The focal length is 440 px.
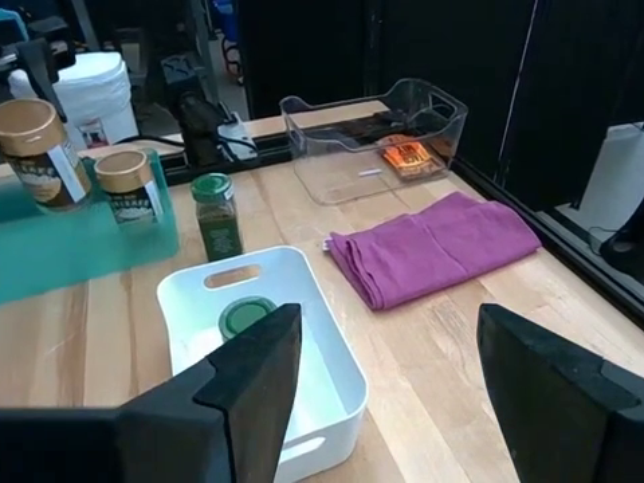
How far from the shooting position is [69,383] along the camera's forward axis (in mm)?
418

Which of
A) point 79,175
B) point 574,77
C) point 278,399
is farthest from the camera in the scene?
point 574,77

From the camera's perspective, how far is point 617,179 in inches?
87.43

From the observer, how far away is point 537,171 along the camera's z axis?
71.25 inches

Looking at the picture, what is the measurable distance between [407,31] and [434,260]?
1078mm

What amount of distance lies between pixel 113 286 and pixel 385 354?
32.4 cm

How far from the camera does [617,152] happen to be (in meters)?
2.437

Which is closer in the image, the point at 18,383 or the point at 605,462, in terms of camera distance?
the point at 605,462

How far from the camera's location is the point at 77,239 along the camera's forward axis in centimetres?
58.0

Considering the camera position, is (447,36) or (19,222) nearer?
(19,222)

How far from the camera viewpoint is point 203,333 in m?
0.453

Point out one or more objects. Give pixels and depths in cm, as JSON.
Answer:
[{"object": "jar", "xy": [35, 145], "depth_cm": 41.2}]

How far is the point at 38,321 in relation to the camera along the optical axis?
0.480 metres

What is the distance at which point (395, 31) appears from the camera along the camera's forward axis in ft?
4.383

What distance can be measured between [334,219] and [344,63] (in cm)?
99.7

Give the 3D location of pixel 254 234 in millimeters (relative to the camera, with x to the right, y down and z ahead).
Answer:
(-89, -10, 585)

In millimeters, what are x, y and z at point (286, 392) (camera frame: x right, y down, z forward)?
(-7, 31, 90)

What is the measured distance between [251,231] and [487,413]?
0.363m
